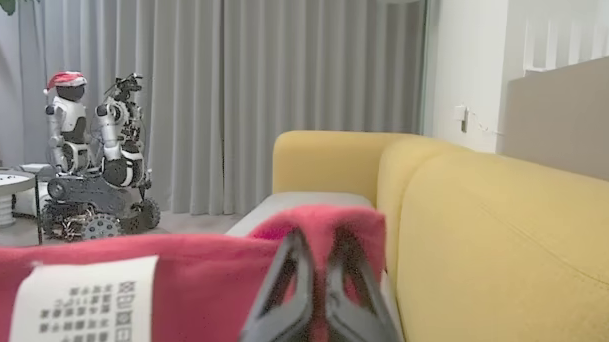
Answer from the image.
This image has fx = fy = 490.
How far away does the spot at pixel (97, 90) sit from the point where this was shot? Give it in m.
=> 3.72 m
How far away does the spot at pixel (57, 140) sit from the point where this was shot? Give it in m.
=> 3.36 m
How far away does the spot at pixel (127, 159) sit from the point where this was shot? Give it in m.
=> 2.82 m
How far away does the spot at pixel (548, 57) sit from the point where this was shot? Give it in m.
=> 1.48 m
